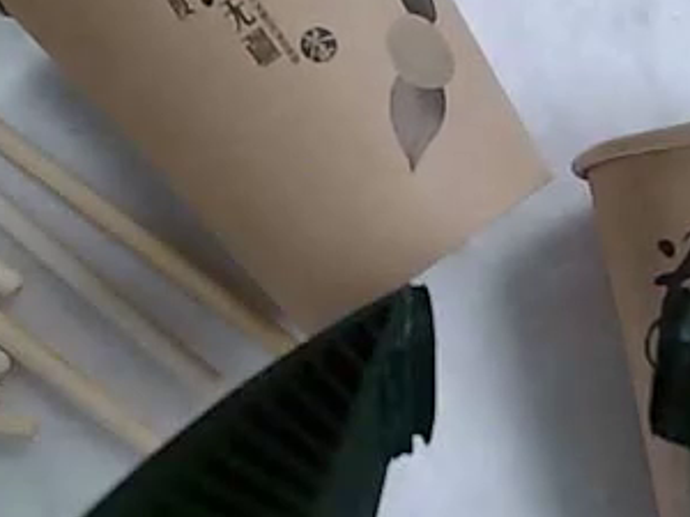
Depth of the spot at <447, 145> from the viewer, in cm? roughly 15.5cm
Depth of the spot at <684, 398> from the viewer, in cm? roughly 11.9cm
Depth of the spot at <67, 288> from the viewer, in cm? roughly 21.7cm
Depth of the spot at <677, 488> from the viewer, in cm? roughly 16.6cm
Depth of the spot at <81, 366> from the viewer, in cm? roughly 21.4cm
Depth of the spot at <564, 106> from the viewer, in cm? roughly 22.3cm
